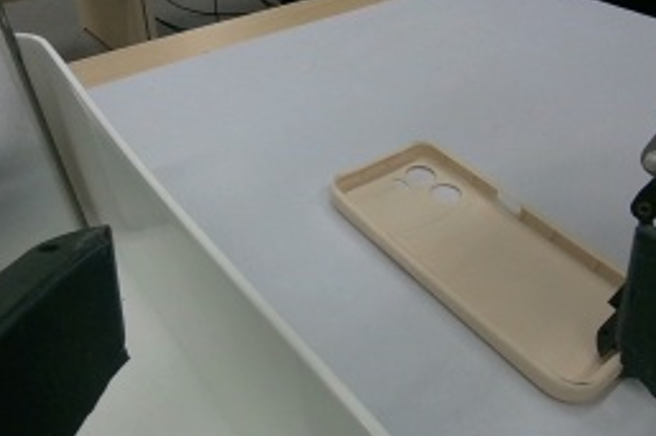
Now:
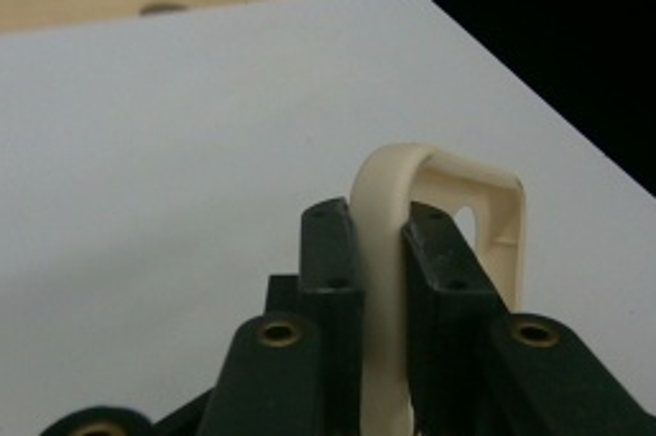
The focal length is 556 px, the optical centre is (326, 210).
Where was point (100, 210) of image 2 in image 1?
[328, 114]
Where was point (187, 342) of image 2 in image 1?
[408, 166]
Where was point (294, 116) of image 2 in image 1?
[436, 53]
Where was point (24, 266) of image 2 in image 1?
[294, 142]
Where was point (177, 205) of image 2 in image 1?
[374, 106]
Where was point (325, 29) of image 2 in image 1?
[440, 6]
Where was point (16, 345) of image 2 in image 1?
[305, 174]
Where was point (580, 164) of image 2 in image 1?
out of view
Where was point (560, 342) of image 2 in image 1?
on the gripper
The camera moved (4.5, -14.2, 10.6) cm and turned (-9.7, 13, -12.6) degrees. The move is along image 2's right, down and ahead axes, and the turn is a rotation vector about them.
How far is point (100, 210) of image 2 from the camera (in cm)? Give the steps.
Match in image 1: (328, 114)
Lens distortion: small
Corrected for the turn = (328, 114) rotated by (9.7, -13, 12.6) degrees = (231, -1)
Parallax in y = -1 − 210 = -211 px
Pixels from centre = -1 − 210 = -211 px
Depth = (focal length × move down − pixels from centre × move ahead) / parallax = (556 × (-14.2) − (-211) × 10.6) / (-211) = (-7895.2 − (-2236.6)) / (-211) = -5658.6 / (-211) = 26.8 cm
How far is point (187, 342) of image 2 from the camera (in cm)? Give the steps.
Match in image 1: (408, 166)
Lens distortion: small
Corrected for the turn = (408, 166) rotated by (9.7, -13, 12.6) degrees = (301, 76)
Parallax in y = 76 − 342 = -266 px
Pixels from centre = 76 − 210 = -134 px
Depth = (focal length × move down − pixels from centre × move ahead) / parallax = (556 × (-14.2) − (-134) × 10.6) / (-266) = (-7895.2 − (-1420.4)) / (-266) = -6474.8 / (-266) = 24.3 cm
